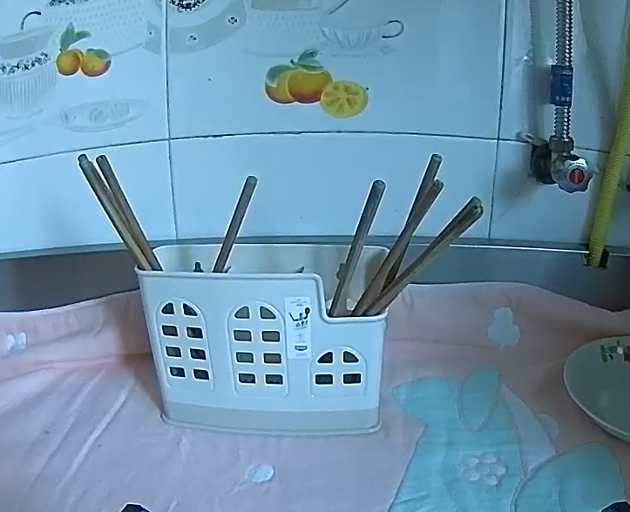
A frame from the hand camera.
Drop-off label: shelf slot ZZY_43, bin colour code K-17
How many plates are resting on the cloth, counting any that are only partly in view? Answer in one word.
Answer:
One
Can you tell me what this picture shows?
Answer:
A white plastic holder with wooden chopsticks in it stands on a pink cloth in front of a tiled wall decorated with fruit and crockery.
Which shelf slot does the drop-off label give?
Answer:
The label gives shelf slot ZZY_43.
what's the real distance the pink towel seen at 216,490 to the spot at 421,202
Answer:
24.9 cm
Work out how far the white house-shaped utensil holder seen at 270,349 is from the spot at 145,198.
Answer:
24.6 cm
